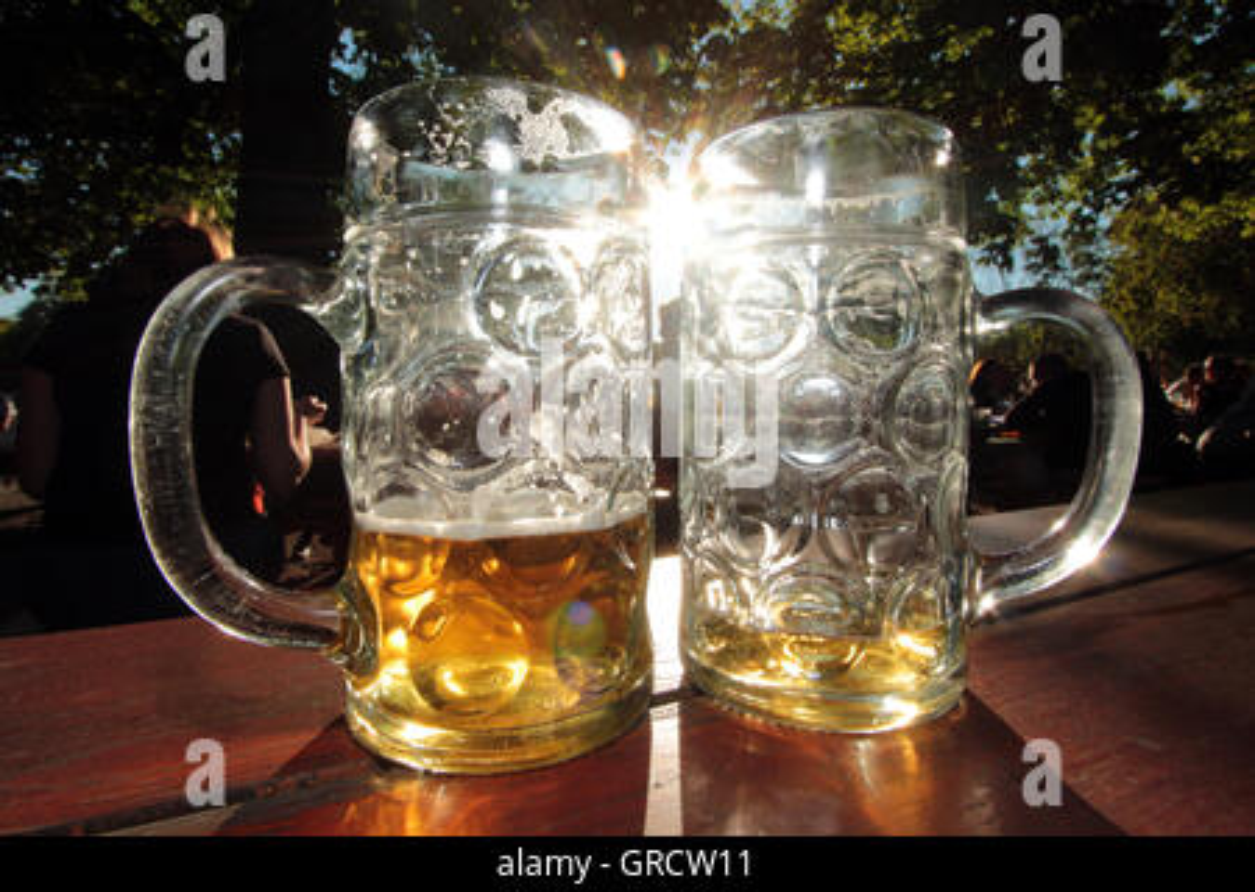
The physical width of the beer mug at x=455, y=430 comes out to 5.9 inches.
The distance of the glass handle at x=177, y=464 from the beer mug at x=455, y=430 is about 3.1 inches.
The longest side of the glass handle at x=177, y=464 is approximately 4.1 inches.
